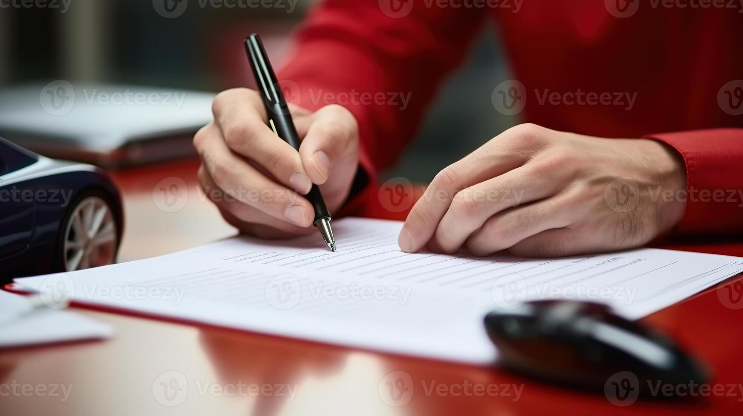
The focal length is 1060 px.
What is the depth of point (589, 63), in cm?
76.6
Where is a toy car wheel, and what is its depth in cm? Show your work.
Pixel: (89, 234)
Edges: (81, 269), (97, 192)
Size in pixels = √((97 - 81)² + (269 - 192)²) = 79 px
Physical size ≈ 4.1 cm
Depth = focal length × physical size / size in pixels = 1060 × 4.1 / 79 = 55.0 cm
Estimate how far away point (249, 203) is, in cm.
57.7
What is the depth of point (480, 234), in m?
0.53
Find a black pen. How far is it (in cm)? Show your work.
Pixel: (283, 124)
Edges: (248, 36), (334, 250)
Size in pixels = √((334 - 248)² + (250 - 36)²) = 231 px
Physical size ≈ 13.2 cm
Depth = focal length × physical size / size in pixels = 1060 × 13.2 / 231 = 60.6 cm
